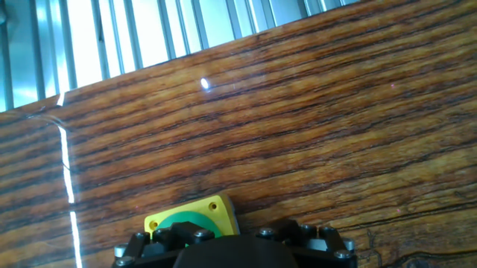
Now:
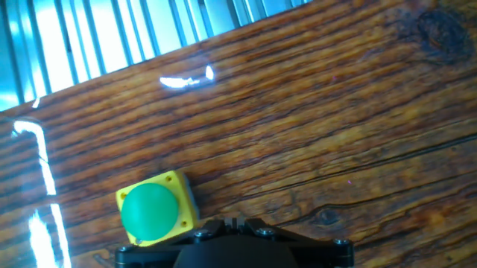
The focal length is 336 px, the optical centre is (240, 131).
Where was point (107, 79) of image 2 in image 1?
[143, 74]
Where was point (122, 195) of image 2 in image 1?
[152, 223]
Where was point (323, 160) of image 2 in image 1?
[414, 192]
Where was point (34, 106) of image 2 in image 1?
[57, 103]
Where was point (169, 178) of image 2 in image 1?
[213, 205]
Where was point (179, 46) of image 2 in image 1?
[231, 39]
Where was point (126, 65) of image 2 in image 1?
[166, 60]
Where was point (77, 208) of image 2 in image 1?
[95, 231]
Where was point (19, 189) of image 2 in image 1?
[28, 202]
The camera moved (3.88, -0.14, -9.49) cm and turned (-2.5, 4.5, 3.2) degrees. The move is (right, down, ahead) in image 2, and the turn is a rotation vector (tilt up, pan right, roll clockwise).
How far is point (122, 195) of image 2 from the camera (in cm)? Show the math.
In image 1: (152, 223)
Lens distortion: small
With the camera's turn undone = (152, 223) rotated by (2.5, -4.5, -3.2) degrees = (129, 215)
Shift in y = 215 - 195 = 20 px
Pixels from centre = 215 - 131 = 84 px
Depth = (focal length · move down - pixels from centre · move ahead) / shift = (336 · (-0.14) - 84 · (-9.49)) / 20 = (-47.04 - (-797.16)) / 20 = 750.12 / 20 = 37.5 cm
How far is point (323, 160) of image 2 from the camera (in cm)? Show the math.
In image 1: (414, 192)
Lens distortion: small
With the camera's turn undone = (414, 192) rotated by (2.5, -4.5, -3.2) degrees = (383, 166)
Shift in x = 383 - 323 = 60 px
Pixels from centre = 383 - 240 = 143 px
Depth = (focal length · move right - pixels from centre · move ahead) / shift = (336 · 3.88 - 143 · (-9.49)) / 60 = (1303.68 - (-1357.07)) / 60 = 2660.75 / 60 = 44.3 cm
